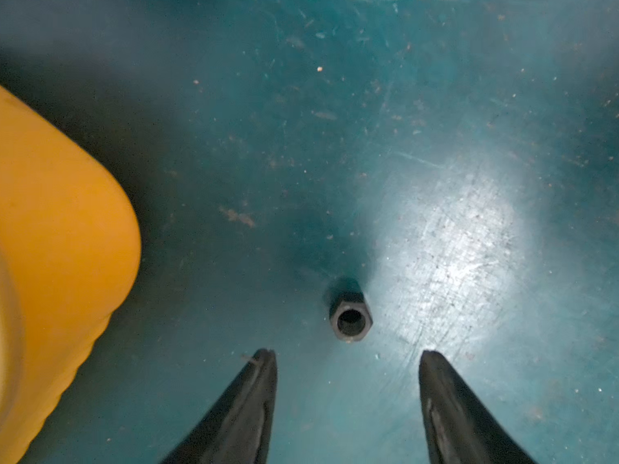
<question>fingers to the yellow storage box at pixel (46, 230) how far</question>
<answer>98 mm</answer>
